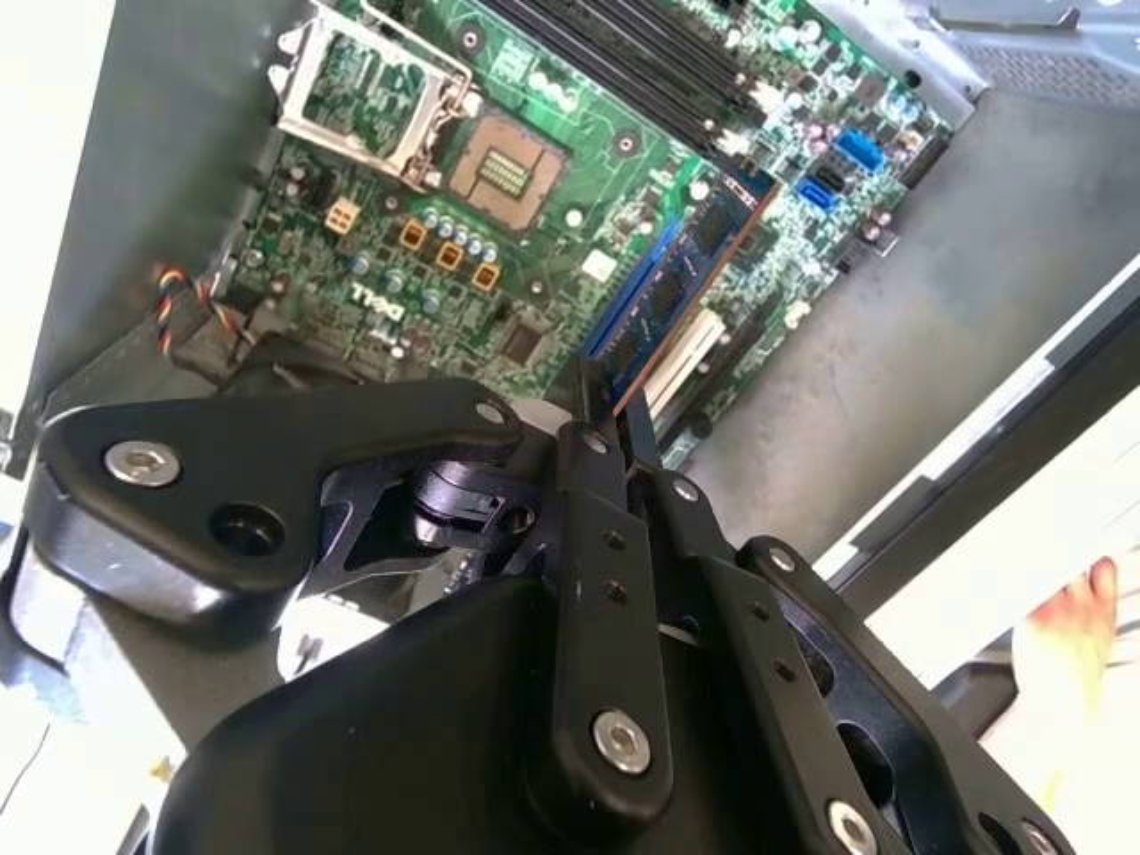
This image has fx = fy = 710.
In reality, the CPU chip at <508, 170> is 0.040m wide.
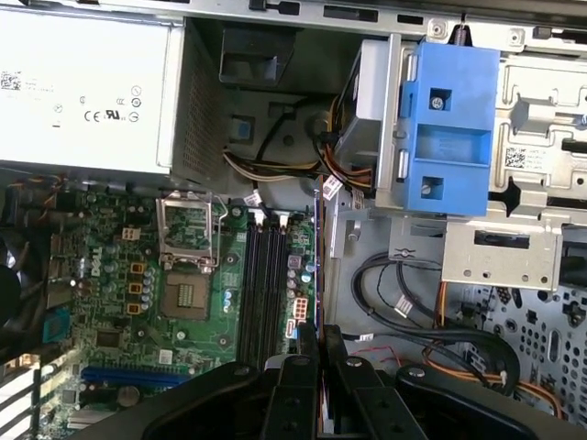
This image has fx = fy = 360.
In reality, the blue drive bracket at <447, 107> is 0.042m wide.
